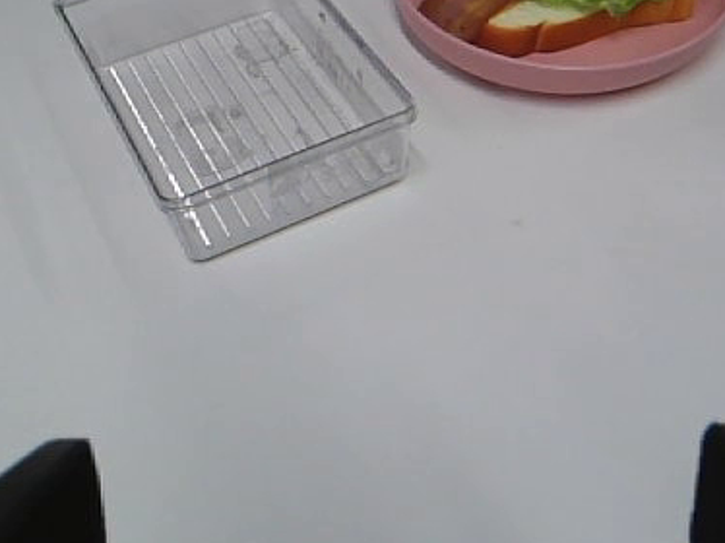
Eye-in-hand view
Q1. Going 250mm along the direction the fingers point: short of the tray seen at (260,115) still? (yes/no)
A1. Yes.

Q2. Which side would I find the tray seen at (260,115) on relative to my fingers, left or right?
A2. Left.

